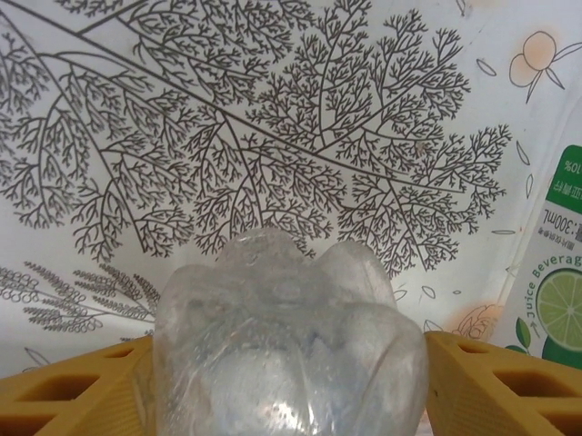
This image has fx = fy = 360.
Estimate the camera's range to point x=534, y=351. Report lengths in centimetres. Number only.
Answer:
11.2
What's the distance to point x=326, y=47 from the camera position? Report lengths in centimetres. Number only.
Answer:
8.9
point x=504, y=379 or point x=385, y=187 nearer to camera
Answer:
point x=504, y=379
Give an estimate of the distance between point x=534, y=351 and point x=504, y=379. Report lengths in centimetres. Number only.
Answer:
5.6
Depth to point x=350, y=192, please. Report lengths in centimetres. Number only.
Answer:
10.5
